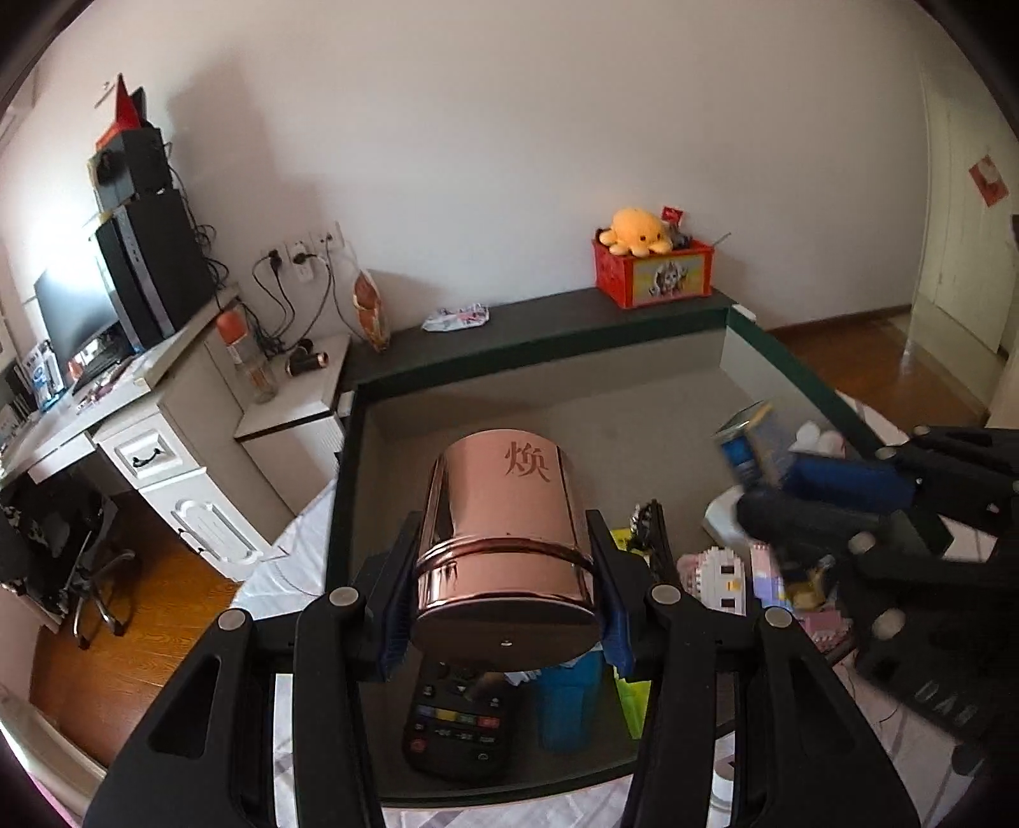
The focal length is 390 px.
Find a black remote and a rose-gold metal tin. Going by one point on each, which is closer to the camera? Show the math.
Black remote: pixel (462, 711), depth ≈ 12.4 cm
Rose-gold metal tin: pixel (504, 553), depth ≈ 7.5 cm
Compare the depths: 7.5 < 12.4
Closer to the camera: rose-gold metal tin
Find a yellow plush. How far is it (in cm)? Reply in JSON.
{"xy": [638, 231], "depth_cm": 91.9}
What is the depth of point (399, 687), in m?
0.140
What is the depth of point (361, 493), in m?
0.199
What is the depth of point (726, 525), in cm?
15.8
